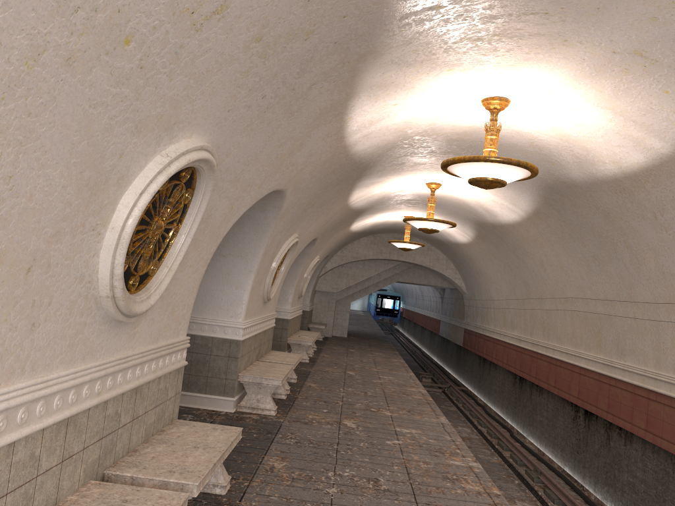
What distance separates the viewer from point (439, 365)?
25.9m

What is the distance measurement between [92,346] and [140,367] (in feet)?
2.79

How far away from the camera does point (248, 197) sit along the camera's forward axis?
218 inches

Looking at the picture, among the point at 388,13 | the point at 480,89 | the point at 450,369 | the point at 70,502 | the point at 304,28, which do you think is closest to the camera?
the point at 70,502

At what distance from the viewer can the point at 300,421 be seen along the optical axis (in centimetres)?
781

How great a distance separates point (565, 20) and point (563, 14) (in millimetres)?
87

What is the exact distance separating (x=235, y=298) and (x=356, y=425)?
240cm

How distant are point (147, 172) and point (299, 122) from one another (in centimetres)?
209

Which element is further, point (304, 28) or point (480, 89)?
point (480, 89)

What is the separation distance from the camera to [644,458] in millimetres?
8049

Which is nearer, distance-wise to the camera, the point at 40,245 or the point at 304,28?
the point at 40,245

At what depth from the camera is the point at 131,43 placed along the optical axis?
237cm

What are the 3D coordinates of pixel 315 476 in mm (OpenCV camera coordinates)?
(-213, 2158, 5636)

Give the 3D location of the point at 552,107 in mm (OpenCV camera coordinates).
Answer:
(2244, -1520, 6114)

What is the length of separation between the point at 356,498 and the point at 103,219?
3.48 meters

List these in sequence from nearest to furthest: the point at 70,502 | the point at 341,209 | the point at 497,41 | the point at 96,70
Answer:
the point at 96,70 → the point at 70,502 → the point at 497,41 → the point at 341,209

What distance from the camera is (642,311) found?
8.11 meters

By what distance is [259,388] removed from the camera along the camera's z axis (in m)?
8.06

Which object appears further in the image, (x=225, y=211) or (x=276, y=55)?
(x=225, y=211)

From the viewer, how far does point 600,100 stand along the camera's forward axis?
5.57 metres

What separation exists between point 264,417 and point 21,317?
565cm

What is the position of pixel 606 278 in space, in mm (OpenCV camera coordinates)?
(4132, 389, 8969)

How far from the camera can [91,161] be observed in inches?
104
